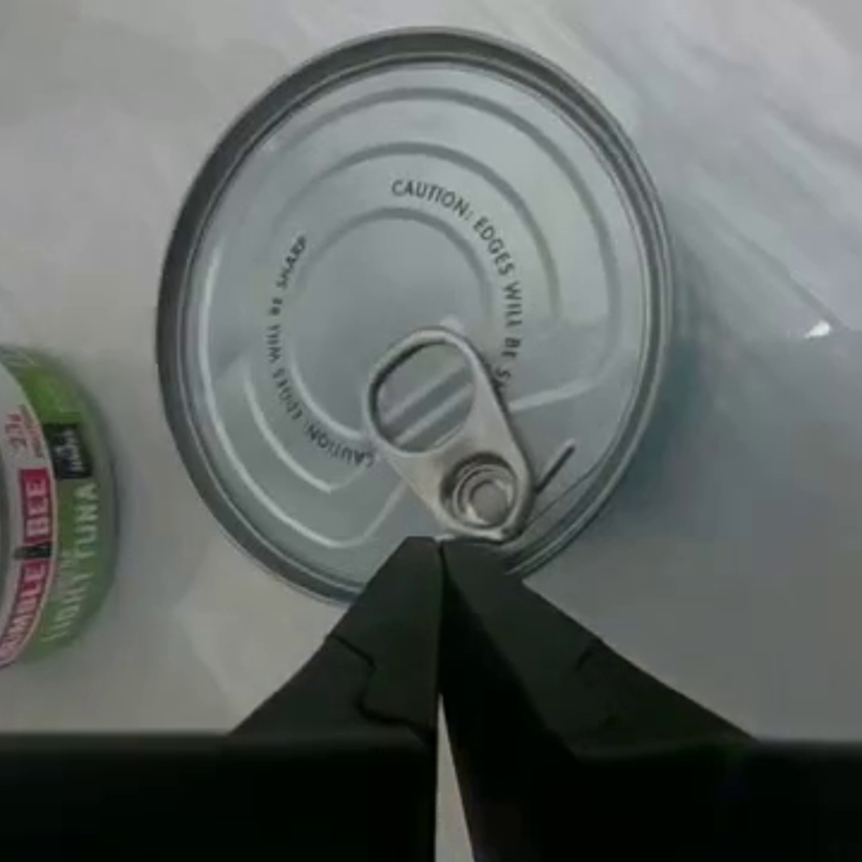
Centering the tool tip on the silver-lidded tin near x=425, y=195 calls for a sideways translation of 3 millimetres left.
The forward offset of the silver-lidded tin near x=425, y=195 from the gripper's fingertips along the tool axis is 19 millimetres.
